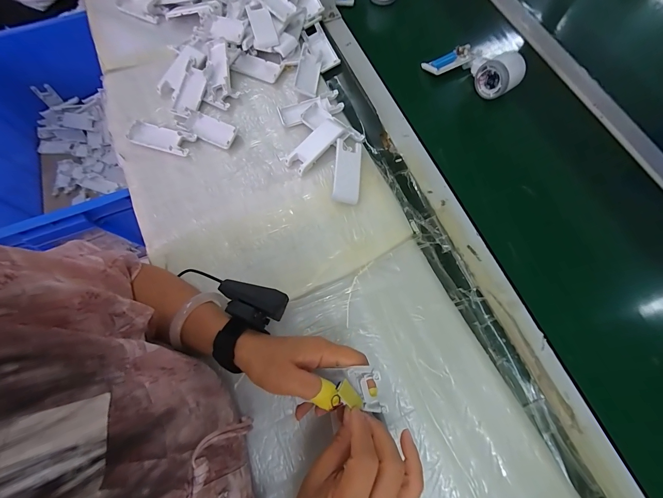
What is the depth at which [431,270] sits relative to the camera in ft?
1.325

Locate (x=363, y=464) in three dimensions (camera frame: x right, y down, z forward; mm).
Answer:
(24, 161, 219)

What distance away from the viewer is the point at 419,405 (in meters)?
0.352

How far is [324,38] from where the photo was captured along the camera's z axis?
0.533 meters

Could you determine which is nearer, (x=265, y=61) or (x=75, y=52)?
(x=265, y=61)

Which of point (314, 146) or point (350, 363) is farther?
point (314, 146)

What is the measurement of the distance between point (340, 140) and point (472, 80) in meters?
0.278

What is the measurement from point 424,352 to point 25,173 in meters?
1.087

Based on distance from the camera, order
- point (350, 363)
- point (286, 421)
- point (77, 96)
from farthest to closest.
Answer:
1. point (77, 96)
2. point (286, 421)
3. point (350, 363)

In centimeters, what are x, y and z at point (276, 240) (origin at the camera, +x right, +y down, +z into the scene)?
(-7.7, -1.1, 41.2)

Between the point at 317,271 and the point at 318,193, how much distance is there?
4.64 inches

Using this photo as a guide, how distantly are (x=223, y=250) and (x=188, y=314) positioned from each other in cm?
11.2

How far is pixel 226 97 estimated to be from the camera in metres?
0.490

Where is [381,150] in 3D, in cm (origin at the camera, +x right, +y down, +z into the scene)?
(8.0, -15.7, 46.8)

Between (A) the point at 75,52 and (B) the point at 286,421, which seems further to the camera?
(A) the point at 75,52

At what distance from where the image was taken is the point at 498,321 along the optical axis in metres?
0.381

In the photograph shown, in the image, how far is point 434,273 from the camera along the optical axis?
403 mm

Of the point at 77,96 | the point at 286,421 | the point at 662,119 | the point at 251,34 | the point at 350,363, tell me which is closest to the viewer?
the point at 350,363

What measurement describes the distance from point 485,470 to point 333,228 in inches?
13.26

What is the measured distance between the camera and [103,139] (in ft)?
2.565

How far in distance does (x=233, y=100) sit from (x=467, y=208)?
16.46 inches

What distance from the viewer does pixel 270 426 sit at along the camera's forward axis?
1.124ft

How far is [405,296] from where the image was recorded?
394 mm
